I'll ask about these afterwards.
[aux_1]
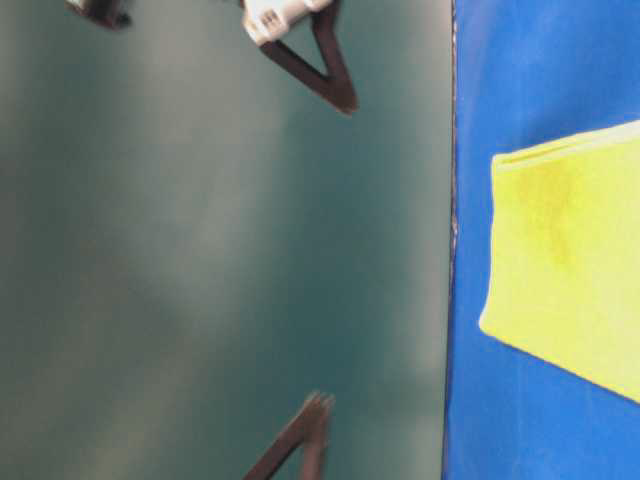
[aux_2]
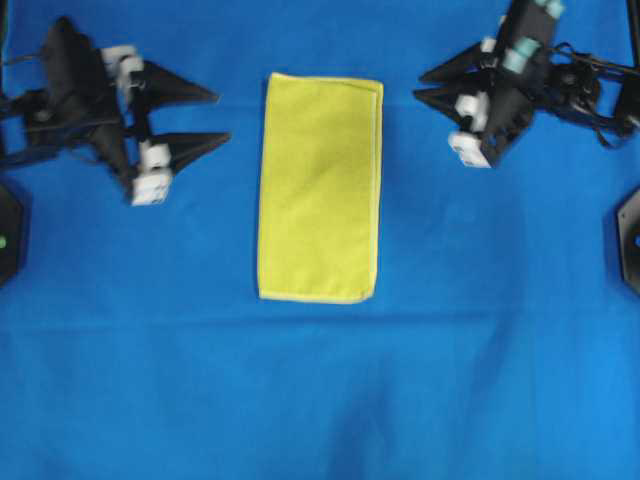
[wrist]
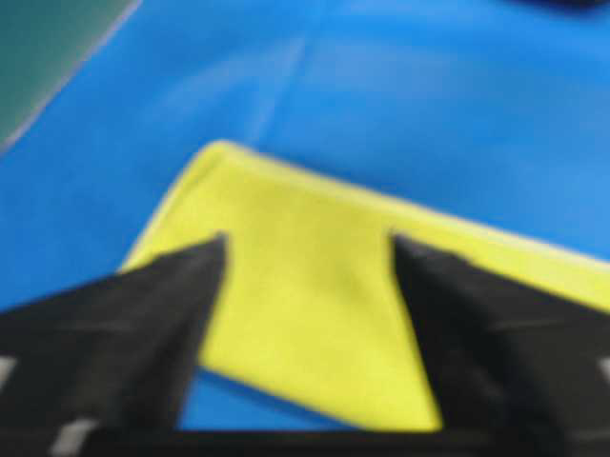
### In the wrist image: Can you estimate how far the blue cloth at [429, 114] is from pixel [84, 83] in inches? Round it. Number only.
10

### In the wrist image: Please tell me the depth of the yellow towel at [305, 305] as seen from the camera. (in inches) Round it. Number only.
14

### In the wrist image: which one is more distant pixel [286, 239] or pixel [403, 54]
pixel [403, 54]

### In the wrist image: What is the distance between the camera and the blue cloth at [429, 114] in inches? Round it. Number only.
18

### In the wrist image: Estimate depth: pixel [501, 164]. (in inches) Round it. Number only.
17

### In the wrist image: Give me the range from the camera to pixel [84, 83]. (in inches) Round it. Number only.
18

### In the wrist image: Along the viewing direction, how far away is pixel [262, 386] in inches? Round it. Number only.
13

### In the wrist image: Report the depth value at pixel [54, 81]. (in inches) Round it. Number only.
18

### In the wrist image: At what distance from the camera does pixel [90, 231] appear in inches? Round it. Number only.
15

